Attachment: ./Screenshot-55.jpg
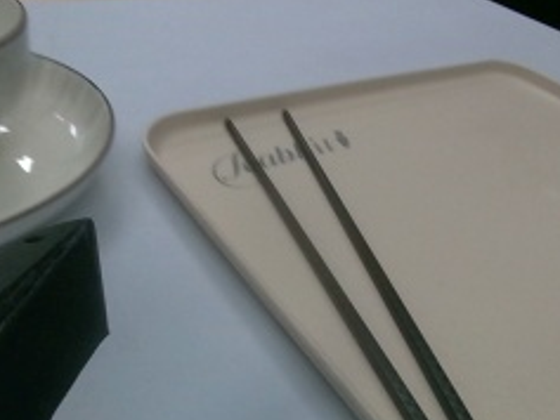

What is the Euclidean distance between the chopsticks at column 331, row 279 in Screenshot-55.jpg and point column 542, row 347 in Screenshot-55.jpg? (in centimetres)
About 9.5 cm.
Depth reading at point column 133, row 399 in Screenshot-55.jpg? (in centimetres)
About 17.4 cm.
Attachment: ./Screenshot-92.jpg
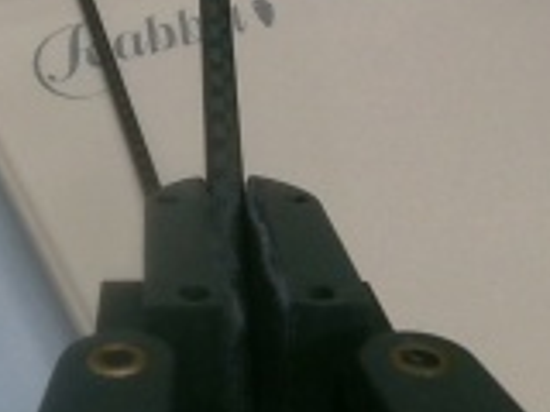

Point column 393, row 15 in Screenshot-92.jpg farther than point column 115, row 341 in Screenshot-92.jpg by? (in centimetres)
About 23.7 cm.
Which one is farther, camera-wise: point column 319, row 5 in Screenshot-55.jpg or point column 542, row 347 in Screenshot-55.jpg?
Point column 319, row 5 in Screenshot-55.jpg.
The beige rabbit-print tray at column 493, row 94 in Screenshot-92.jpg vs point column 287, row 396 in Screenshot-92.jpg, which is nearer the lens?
Point column 287, row 396 in Screenshot-92.jpg.
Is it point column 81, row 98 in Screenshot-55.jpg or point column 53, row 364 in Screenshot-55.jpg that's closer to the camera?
Point column 53, row 364 in Screenshot-55.jpg.
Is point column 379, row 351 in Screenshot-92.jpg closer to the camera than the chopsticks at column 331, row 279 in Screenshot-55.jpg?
Yes.
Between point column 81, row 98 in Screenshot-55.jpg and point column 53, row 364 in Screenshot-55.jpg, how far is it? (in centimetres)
About 22.8 cm.
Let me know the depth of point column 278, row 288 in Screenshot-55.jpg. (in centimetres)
About 22.0 cm.
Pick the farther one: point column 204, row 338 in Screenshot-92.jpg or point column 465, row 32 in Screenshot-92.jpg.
Point column 465, row 32 in Screenshot-92.jpg.
